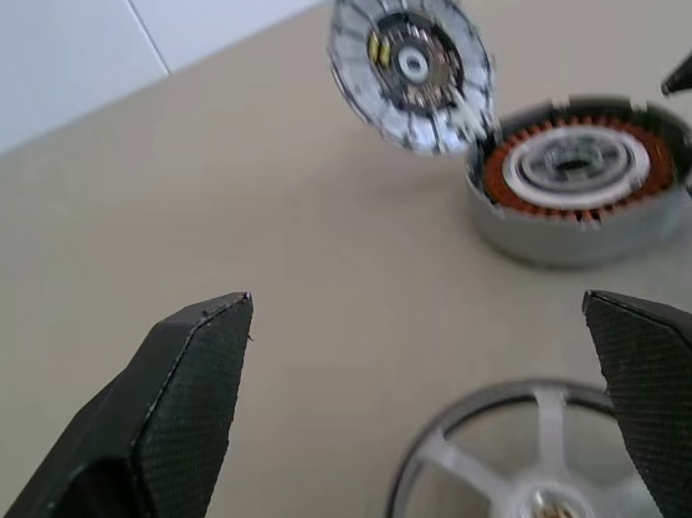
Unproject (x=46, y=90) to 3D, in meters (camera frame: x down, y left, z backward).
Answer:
(-0.175, 0.309, -0.514)

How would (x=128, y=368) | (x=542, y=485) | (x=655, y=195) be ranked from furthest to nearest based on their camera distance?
(x=655, y=195)
(x=542, y=485)
(x=128, y=368)

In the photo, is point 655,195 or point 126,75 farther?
point 126,75

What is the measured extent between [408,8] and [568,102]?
3.57 inches

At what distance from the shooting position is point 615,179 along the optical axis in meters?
0.195

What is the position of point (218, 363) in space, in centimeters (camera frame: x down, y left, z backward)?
(1.7, 2.1, -8.2)

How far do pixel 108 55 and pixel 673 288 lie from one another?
21.99 inches

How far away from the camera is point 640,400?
0.081 metres

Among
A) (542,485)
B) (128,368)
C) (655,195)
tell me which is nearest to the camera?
(128,368)

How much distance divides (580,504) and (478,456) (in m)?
0.041

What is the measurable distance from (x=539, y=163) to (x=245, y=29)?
18.59 inches

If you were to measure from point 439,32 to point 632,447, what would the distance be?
214 mm

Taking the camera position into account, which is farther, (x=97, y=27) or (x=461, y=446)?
(x=97, y=27)

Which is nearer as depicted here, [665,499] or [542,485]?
[665,499]

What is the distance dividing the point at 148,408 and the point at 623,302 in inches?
3.15

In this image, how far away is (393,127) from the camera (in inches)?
8.57

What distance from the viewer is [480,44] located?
24.7 cm

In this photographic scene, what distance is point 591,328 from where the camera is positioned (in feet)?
0.326

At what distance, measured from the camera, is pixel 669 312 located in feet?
0.255

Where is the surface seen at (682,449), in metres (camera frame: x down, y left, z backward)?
(0.028, -0.049, -0.069)

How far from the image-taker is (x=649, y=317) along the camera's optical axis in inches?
3.08

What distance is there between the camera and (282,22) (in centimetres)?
58.6

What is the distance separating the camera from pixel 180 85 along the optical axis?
52.8 cm
